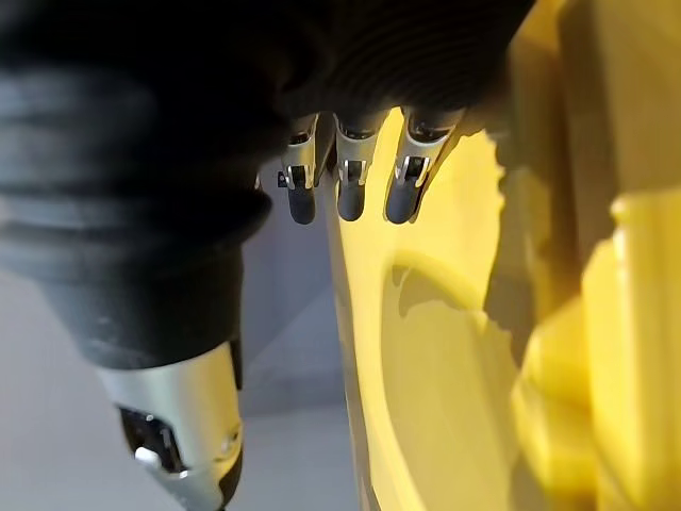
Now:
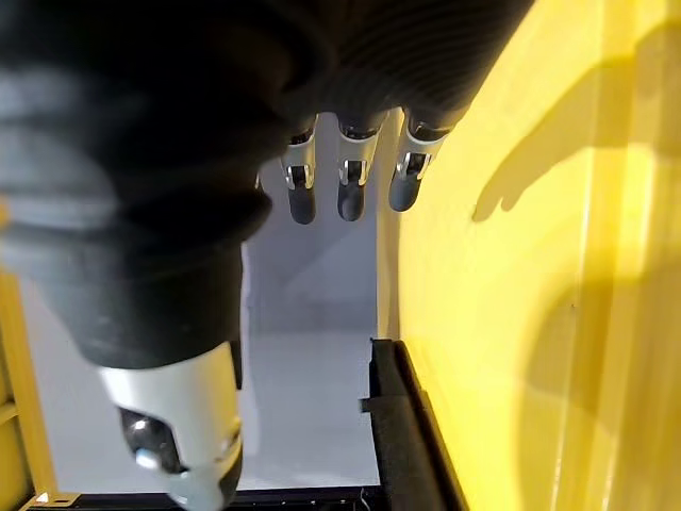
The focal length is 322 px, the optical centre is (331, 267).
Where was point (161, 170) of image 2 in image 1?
on the gripper
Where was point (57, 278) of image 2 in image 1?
on the gripper
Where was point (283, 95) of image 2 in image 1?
on the gripper
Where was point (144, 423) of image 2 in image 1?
on the gripper
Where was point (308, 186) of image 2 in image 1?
on the gripper
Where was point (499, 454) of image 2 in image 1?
out of view
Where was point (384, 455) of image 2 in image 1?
out of view
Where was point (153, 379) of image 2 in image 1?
on the gripper
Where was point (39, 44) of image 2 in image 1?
on the gripper
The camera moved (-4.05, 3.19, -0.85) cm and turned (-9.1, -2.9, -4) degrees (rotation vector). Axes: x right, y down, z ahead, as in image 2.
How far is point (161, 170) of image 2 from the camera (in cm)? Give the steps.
Match in image 1: it moves with the camera, so can't triangulate
Estimated depth ≈ 4.4 cm
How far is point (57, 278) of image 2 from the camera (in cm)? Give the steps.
Match in image 1: it moves with the camera, so can't triangulate
Estimated depth ≈ 4.8 cm
